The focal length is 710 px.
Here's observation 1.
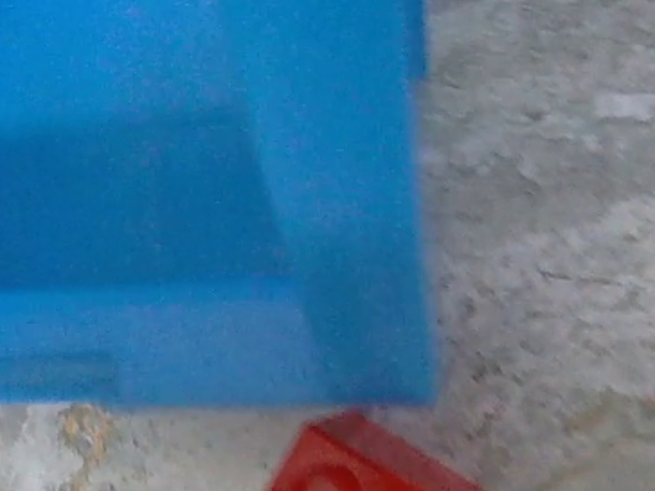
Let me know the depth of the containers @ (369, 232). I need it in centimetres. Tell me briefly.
Roughly 5.8 centimetres.

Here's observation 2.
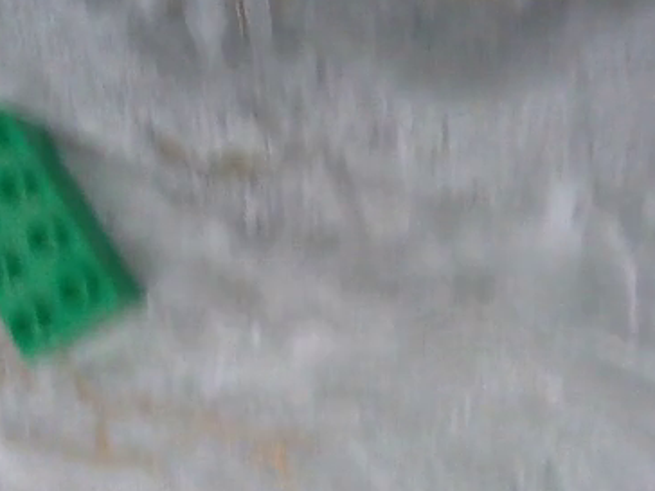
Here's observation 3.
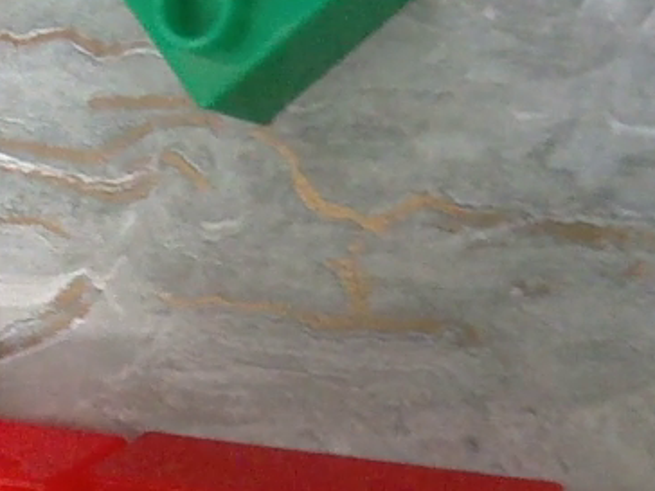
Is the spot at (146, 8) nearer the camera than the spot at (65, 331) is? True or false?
True

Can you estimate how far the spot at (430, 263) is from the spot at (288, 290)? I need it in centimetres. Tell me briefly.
That's roughly 2.1 centimetres.

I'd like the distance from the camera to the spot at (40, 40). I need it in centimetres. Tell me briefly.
11.1 centimetres.

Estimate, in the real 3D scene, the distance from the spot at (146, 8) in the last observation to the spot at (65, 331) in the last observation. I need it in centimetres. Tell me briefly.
Around 5.5 centimetres.

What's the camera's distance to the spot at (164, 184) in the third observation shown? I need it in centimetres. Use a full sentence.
The camera is 10.7 centimetres from the spot at (164, 184) in the third observation shown.

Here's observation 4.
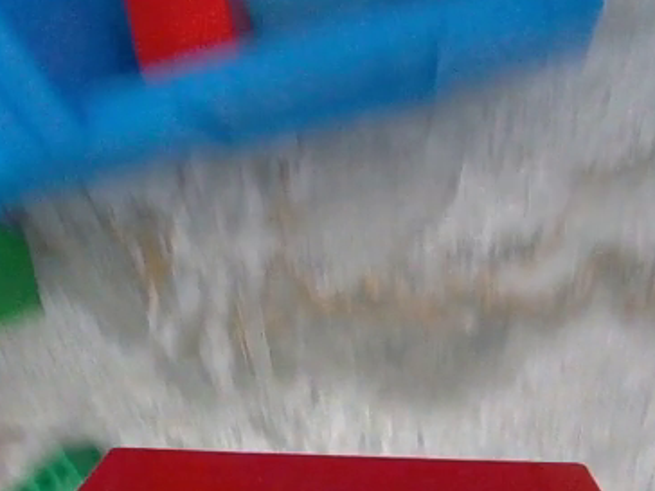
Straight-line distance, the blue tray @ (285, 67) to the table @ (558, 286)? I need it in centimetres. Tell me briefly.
They're about 10.8 centimetres apart.

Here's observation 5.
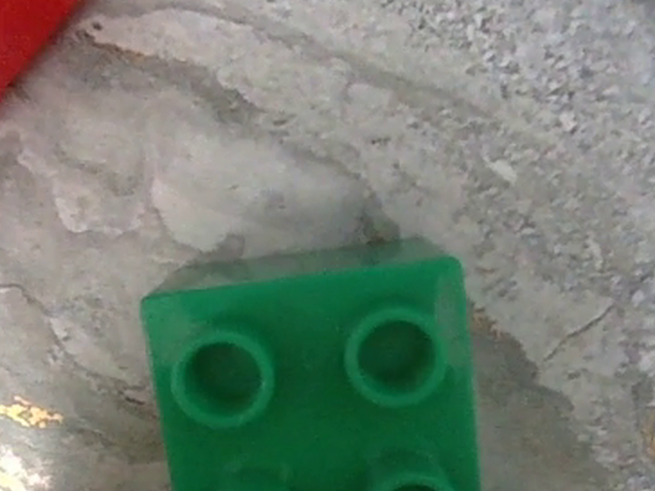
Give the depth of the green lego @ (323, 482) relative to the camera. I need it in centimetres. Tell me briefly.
6.9 centimetres.

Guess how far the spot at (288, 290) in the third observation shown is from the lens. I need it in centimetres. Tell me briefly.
Approximately 10.2 centimetres.

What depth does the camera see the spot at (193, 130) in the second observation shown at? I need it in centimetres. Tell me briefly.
20.0 centimetres.

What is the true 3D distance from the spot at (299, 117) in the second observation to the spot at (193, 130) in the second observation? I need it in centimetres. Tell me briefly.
Around 3.0 centimetres.

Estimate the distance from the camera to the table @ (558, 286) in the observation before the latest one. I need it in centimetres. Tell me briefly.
The depth is 22.1 centimetres.

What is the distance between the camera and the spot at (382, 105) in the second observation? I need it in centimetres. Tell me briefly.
About 19.3 centimetres.

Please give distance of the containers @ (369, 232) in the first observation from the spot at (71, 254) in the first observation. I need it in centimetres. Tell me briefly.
Somewhere around 10.5 centimetres.

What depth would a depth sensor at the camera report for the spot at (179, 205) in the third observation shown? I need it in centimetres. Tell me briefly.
Depth: 10.6 centimetres.

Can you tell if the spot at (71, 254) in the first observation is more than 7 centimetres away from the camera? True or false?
True

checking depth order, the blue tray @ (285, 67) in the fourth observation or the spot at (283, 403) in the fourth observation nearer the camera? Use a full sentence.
Pretty sure it's the blue tray @ (285, 67) in the fourth observation.

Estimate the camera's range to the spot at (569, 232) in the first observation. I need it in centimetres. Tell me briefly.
Depth: 13.1 centimetres.

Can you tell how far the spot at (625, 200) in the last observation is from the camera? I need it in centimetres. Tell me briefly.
The depth is 8.6 centimetres.

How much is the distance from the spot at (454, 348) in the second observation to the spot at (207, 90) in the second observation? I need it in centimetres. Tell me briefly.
9.8 centimetres or so.

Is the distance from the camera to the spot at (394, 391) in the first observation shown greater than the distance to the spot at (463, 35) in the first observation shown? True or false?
False

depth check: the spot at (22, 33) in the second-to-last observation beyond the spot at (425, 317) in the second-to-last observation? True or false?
False

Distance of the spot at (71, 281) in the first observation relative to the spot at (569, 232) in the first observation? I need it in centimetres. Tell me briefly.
Straight line: 10.0 centimetres.

